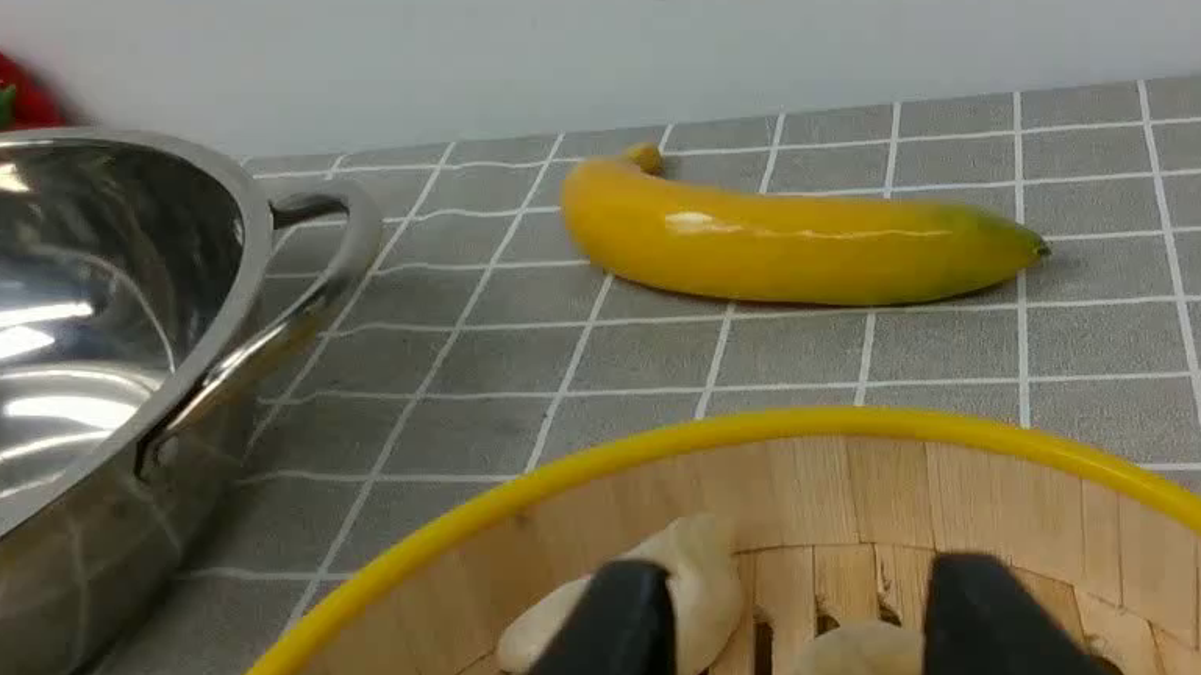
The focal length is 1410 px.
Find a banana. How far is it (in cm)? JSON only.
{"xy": [711, 241], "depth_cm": 46.6}
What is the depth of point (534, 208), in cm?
55.9
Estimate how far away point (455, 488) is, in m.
0.417
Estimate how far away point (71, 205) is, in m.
0.490
